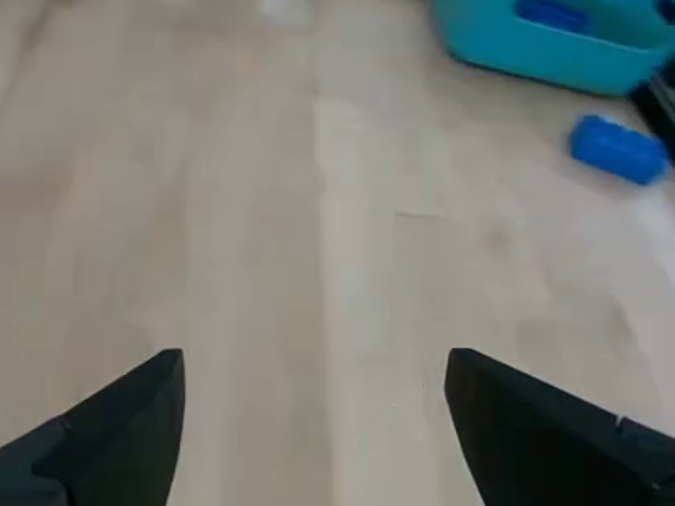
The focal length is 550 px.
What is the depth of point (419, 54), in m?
0.439
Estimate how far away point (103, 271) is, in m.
0.252
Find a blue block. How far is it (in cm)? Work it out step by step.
Location: (615, 148)
Edges: (572, 132), (665, 168)
Size in the image = sqrt((665 - 572)**2 + (168 - 132)**2) = 100 px
Physical size ~ 6.7 cm
Distance from the camera = focal length * physical size / size in the image = 550 * 6.7 / 100 = 36.9 cm
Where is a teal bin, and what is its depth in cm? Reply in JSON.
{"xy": [643, 10], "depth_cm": 47.2}
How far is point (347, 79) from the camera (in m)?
0.393
